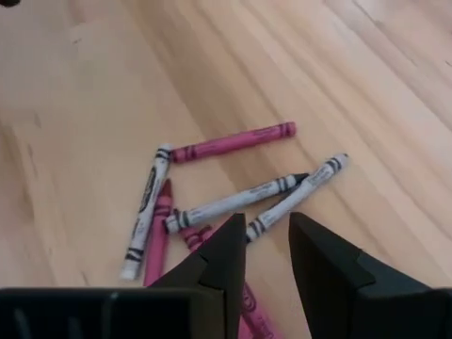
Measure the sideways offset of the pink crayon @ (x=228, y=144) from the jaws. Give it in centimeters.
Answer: 2 cm to the left, more or less.
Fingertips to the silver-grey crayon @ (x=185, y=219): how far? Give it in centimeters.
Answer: Around 7 cm to the silver-grey crayon @ (x=185, y=219).
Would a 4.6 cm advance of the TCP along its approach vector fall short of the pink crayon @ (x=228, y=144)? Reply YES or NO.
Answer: YES
